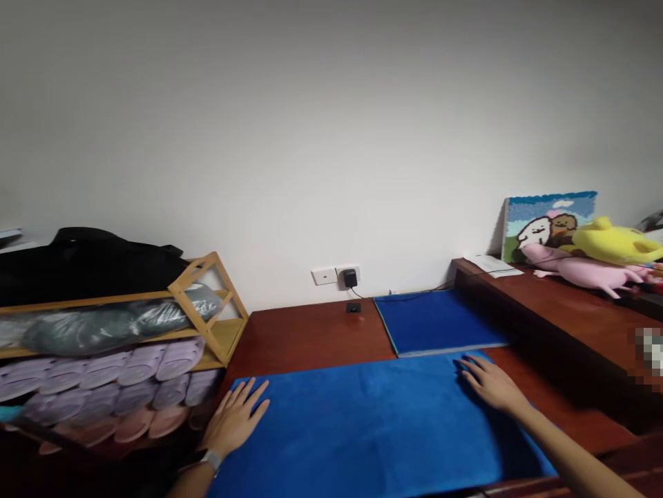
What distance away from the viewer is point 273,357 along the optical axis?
2.225 feet

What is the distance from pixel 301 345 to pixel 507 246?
83.7 centimetres

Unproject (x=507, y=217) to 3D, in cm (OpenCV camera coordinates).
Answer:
(60.7, -14.5, 71.9)

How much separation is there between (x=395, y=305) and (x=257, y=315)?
0.525 metres

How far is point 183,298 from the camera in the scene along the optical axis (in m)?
0.538

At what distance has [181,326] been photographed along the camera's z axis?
23.79 inches

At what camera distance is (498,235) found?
77.6cm

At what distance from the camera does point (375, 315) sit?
78.1cm

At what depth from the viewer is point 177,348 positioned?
728 mm

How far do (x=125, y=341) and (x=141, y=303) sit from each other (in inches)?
5.17

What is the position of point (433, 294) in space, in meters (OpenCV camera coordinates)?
(0.406, 0.235, 0.849)

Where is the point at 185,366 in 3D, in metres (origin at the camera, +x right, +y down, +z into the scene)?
(-0.417, 0.448, 0.678)

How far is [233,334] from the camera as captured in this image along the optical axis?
0.796 meters

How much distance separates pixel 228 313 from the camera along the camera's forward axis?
87.9cm

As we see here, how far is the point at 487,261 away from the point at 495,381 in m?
0.509

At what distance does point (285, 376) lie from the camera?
0.606m

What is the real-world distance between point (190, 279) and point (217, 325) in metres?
0.384

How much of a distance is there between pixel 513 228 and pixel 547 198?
16.4 centimetres
